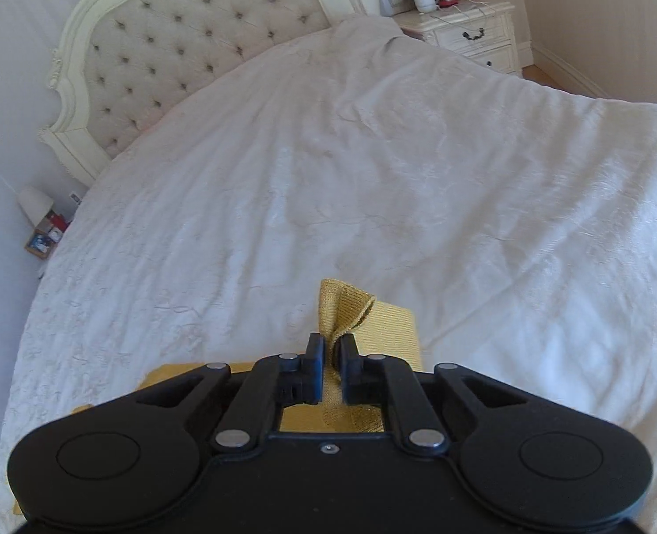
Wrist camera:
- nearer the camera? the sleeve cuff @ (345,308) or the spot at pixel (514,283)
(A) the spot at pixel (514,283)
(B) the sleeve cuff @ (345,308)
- B
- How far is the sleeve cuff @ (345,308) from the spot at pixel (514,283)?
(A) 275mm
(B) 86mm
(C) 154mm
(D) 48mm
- C
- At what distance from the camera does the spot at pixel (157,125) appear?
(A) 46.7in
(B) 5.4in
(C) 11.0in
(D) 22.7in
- A
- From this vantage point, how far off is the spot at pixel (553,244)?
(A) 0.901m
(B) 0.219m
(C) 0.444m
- B
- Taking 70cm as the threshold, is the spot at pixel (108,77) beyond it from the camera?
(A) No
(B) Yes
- B
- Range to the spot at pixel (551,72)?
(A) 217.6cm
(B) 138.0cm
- B
